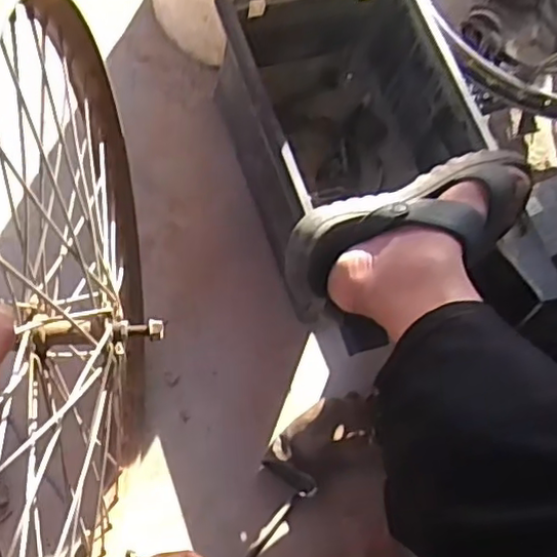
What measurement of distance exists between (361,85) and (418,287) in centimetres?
52.5

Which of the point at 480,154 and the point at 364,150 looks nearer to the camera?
the point at 480,154

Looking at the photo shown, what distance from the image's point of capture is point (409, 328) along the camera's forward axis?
623 mm

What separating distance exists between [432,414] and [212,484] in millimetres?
311

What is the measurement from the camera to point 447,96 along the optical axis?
936mm

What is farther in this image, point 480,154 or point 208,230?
point 208,230

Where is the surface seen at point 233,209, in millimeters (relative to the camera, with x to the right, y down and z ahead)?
(-69, -91, 959)

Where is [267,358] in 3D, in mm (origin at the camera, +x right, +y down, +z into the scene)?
(-17, 105, 855)

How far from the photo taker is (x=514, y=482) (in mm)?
478

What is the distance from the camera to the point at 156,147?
0.98m

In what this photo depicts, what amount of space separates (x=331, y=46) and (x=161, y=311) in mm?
438

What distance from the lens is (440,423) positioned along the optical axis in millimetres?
548

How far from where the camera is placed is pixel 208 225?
92.3 centimetres

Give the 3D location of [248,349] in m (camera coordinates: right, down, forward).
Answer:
(-0.041, 0.094, 0.857)

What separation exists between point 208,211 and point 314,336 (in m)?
0.23

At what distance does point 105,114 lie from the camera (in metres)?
0.67

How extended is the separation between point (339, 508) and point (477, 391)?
31.9cm

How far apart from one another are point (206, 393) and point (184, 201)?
0.28 m

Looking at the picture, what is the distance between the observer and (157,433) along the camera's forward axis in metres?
0.77

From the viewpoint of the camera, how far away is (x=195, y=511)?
73.9cm
